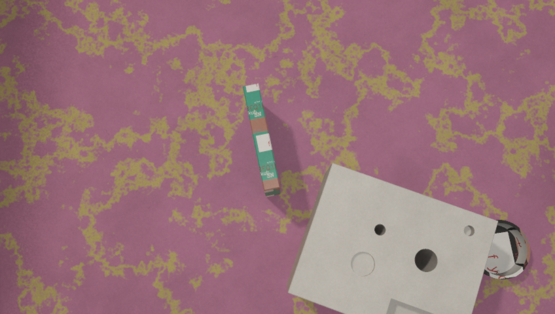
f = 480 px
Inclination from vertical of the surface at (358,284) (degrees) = 90
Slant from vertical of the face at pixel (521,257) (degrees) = 6
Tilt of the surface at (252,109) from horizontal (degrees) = 0
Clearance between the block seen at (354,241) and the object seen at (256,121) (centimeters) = 3
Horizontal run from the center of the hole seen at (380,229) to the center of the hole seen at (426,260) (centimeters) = 4
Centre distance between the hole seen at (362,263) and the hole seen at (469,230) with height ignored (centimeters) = 9
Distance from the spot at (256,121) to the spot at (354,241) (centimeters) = 12
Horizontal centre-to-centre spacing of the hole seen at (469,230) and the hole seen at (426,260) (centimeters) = 4
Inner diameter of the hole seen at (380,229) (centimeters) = 1
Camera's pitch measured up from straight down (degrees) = 9
